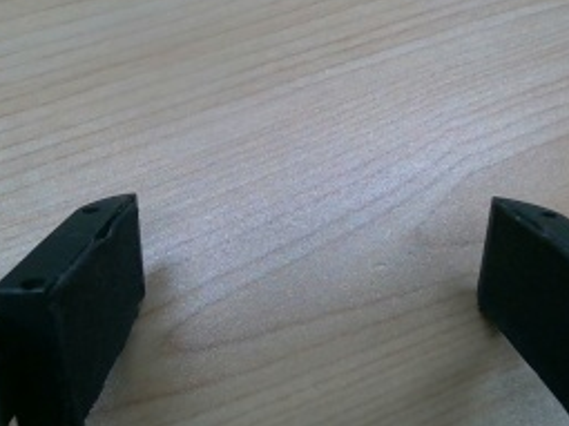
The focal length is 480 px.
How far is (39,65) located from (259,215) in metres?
0.078

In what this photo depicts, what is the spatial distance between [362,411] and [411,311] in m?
0.024

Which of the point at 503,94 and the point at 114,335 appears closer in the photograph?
the point at 114,335

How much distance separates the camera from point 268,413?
9.5 centimetres

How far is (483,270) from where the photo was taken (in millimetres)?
100

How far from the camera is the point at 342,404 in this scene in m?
0.097

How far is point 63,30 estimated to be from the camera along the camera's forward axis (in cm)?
13.9

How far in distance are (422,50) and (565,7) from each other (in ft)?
0.171

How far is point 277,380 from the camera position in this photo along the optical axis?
9.8 centimetres

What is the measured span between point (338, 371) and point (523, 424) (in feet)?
0.121

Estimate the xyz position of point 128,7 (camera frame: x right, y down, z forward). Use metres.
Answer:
(-0.048, -0.063, 0.144)

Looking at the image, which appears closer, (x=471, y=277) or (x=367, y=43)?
(x=471, y=277)

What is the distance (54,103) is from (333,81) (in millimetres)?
77

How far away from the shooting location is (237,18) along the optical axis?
144mm

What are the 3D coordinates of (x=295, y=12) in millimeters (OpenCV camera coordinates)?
(3, -62, 147)

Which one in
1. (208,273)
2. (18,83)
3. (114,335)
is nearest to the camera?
(114,335)

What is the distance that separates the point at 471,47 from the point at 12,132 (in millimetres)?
131

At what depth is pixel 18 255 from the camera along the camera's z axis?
0.351 ft

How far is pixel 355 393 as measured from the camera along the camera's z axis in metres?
0.098

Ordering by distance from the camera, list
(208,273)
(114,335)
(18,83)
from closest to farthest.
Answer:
(114,335)
(208,273)
(18,83)

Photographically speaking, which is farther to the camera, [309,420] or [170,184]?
[170,184]

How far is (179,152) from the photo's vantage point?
4.78 inches

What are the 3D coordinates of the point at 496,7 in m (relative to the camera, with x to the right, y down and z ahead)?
(0.066, -0.064, 0.152)
